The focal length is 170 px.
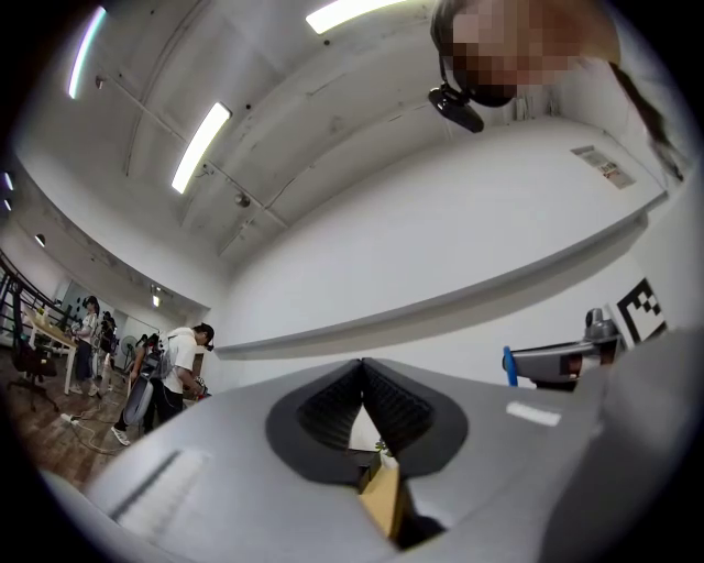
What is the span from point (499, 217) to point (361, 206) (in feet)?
3.574

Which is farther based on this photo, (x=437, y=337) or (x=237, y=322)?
(x=237, y=322)

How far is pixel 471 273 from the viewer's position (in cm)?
68.5

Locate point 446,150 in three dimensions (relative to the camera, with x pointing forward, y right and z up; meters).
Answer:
(1.214, 0.872, 1.237)

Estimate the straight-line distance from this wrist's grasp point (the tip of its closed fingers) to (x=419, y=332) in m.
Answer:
0.835

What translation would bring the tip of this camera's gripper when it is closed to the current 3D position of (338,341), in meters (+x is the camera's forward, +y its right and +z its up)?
(0.981, -0.117, -0.368)

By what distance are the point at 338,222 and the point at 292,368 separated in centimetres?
134.1

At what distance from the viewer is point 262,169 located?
1.685 meters

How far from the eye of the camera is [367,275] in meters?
1.018

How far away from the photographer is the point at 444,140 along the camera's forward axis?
4.238ft

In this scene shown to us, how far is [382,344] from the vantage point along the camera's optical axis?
0.919 m

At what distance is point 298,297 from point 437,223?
1133mm

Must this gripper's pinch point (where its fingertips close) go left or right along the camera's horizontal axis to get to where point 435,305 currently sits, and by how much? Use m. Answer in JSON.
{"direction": "right", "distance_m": 0.418}

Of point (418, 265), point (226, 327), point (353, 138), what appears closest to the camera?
point (418, 265)

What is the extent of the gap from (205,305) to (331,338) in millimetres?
2525

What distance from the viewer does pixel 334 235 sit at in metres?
1.426

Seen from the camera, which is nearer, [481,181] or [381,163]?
[481,181]

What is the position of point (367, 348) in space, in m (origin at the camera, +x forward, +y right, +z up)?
(0.955, 0.083, -0.412)

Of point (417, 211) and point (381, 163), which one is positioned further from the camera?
point (381, 163)

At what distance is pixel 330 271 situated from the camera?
1229 millimetres

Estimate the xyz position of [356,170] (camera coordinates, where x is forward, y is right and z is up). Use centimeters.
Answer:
(162.1, 3.1, 119.5)

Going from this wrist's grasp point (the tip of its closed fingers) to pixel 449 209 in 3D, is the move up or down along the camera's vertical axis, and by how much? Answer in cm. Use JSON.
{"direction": "up", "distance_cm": 49.9}

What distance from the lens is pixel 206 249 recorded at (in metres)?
2.408

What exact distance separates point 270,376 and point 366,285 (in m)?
1.219

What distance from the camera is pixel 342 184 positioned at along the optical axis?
174.5 cm

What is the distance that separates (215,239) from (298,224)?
190.6 cm

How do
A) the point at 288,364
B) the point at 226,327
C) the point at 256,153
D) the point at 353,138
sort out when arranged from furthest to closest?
the point at 226,327
the point at 256,153
the point at 353,138
the point at 288,364
